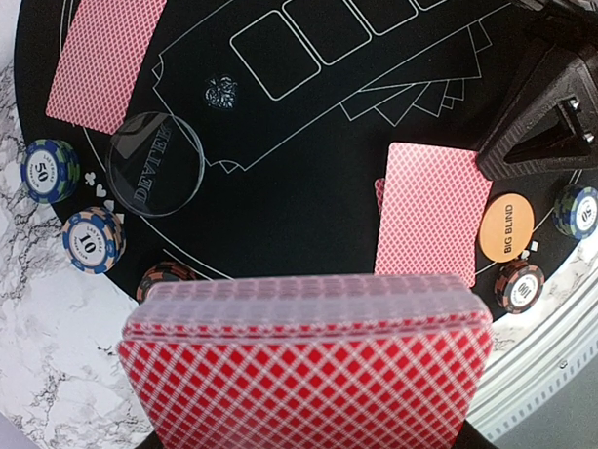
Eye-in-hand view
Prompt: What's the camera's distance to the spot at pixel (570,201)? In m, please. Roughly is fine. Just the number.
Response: 0.18

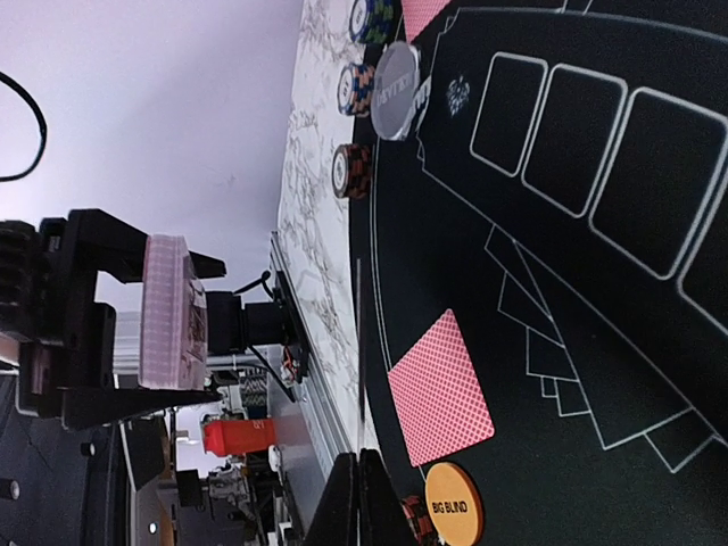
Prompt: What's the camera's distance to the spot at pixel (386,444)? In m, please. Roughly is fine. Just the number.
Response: 0.25

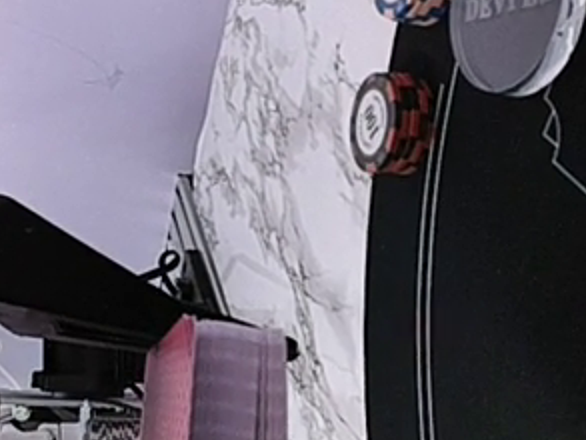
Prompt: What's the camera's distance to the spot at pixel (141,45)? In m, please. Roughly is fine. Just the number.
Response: 0.63

